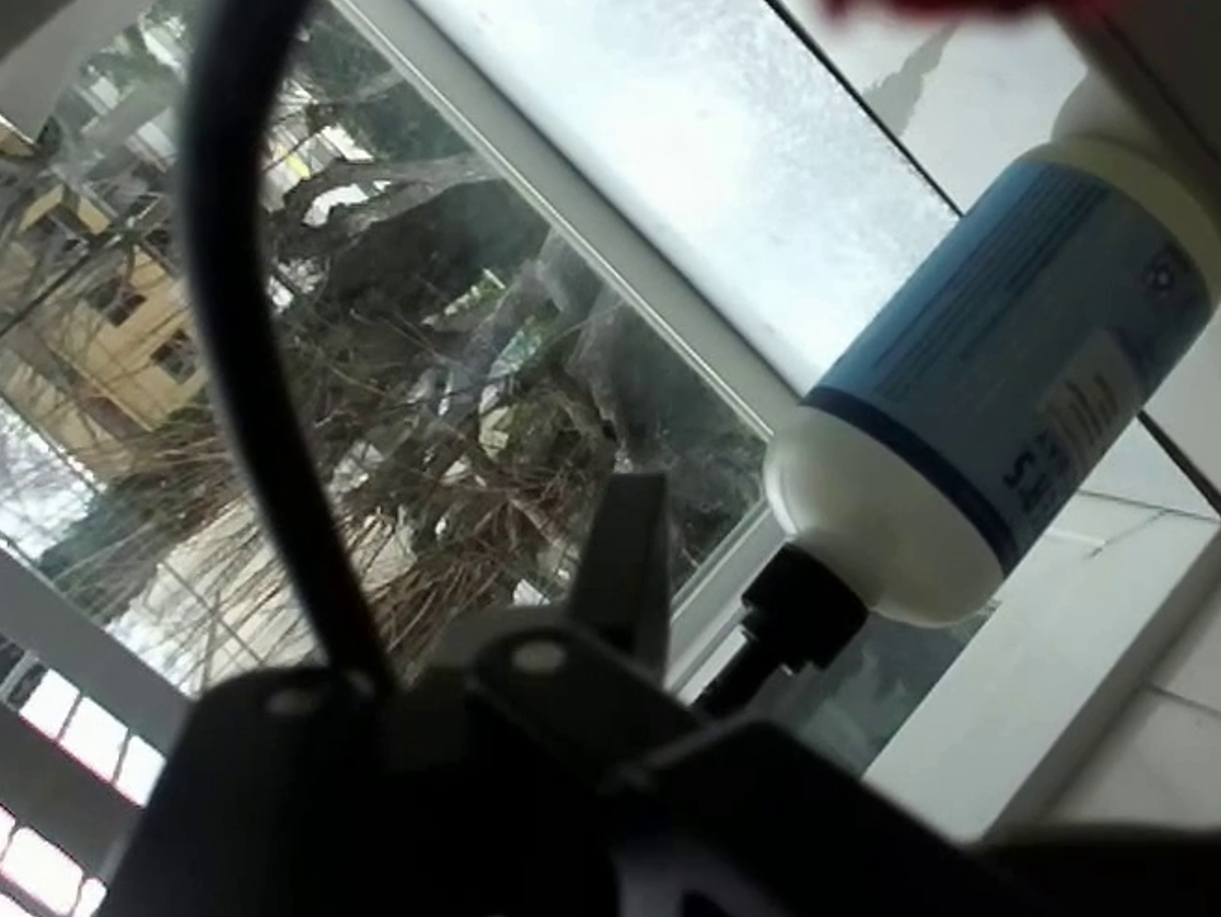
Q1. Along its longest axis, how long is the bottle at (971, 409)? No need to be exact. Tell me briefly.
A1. Looks like 128 mm.

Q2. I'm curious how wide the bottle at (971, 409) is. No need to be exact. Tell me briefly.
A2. Something like 62 mm.

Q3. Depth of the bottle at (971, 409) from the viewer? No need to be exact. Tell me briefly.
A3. 311 mm or so.

